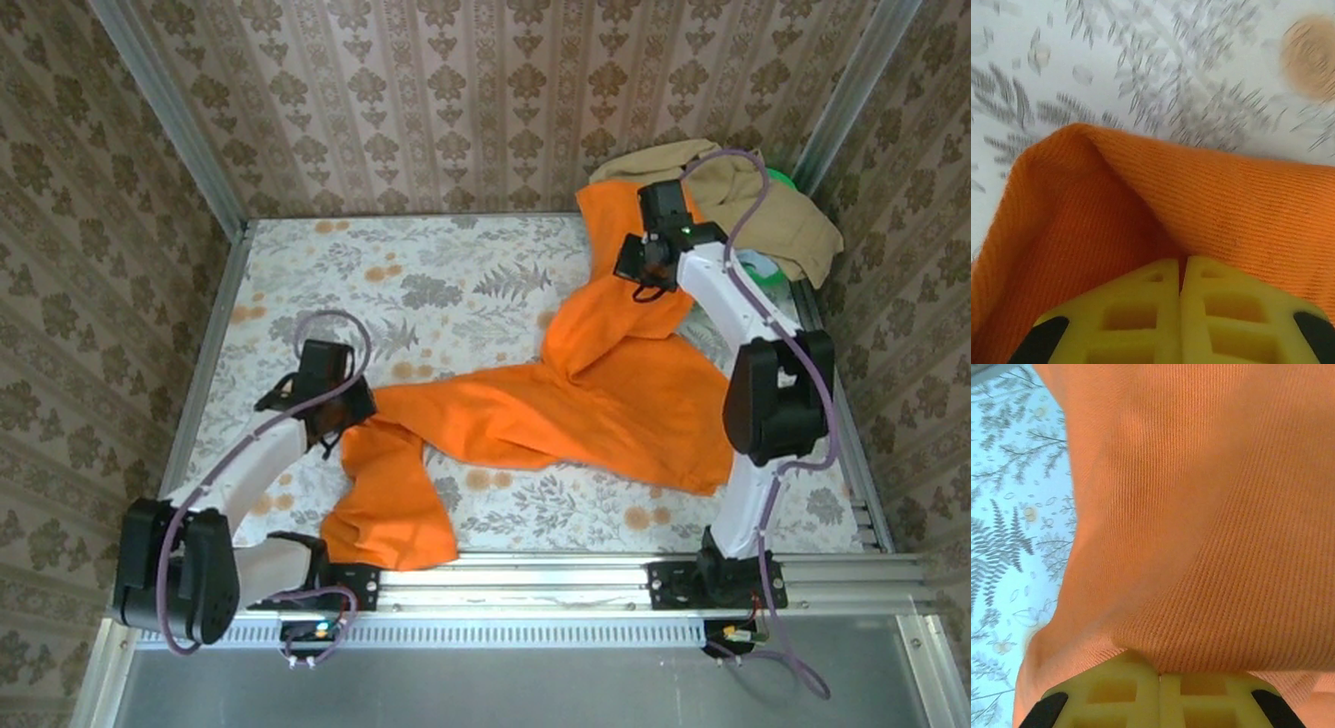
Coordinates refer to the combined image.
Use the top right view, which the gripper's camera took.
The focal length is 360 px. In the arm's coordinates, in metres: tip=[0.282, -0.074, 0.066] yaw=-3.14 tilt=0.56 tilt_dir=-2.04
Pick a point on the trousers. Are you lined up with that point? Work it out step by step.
Trousers: pixel (1290, 207)
Spot straight below the gripper: (1144, 234)
Gap right in the picture ≈ 0.040 m
Gap up in the picture ≈ 0.014 m
Picture right, in the arm's axes = (cos(yaw), sin(yaw)) = (cos(-3.14), sin(-3.14)) = (-1.000, -0.002)
Picture up, in the arm's axes = (-sin(yaw), cos(yaw)) = (0.002, -1.000)
Move = gap right × picture right + gap up × picture up = 0.040 × (-1.000, -0.002) + 0.014 × (0.002, -1.000) = (-0.040, -0.014) m
New position = tip + move = (0.282, -0.074) + (-0.040, -0.014) = (0.242, -0.088) m
Distance to move = √((-0.040)² + (-0.014)²) = 0.042 m
Lined up (within 0.02 m)? 0.042 ≥ 0.02, so no
